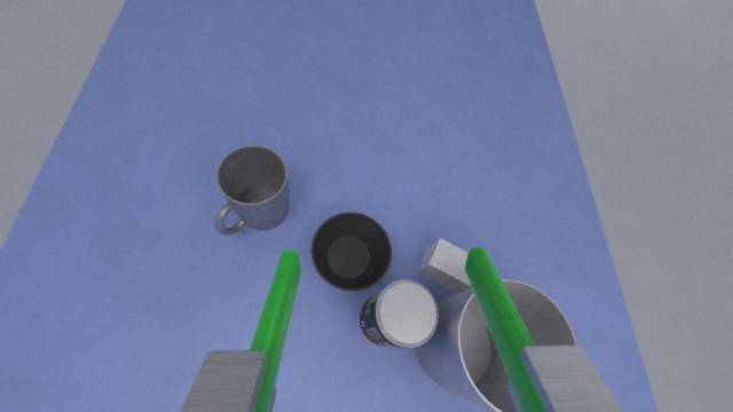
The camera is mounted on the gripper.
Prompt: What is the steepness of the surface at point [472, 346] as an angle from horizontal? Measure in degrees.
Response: 0 deg.

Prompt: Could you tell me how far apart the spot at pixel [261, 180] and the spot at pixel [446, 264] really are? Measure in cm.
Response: 28.4 cm.

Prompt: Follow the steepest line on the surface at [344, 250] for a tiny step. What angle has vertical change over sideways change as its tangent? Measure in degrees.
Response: 0 deg.

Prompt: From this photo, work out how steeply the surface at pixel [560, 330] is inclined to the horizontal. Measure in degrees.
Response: 90 deg.

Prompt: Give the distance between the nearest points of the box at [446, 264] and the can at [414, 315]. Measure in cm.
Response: 5.0 cm.

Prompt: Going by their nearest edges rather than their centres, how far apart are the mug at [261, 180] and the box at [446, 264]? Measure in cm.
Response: 20.4 cm.

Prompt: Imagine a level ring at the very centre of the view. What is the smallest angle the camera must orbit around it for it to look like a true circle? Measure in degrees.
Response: 25 deg.

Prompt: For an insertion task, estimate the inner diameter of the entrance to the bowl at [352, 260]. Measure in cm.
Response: 10.2 cm.

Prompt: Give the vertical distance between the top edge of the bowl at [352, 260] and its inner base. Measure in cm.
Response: 3.7 cm.

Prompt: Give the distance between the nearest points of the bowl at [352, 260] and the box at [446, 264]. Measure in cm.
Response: 4.8 cm.

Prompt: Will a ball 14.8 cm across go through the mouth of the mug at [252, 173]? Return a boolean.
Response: False

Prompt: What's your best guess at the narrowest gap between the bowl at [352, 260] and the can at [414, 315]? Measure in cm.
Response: 1.0 cm.

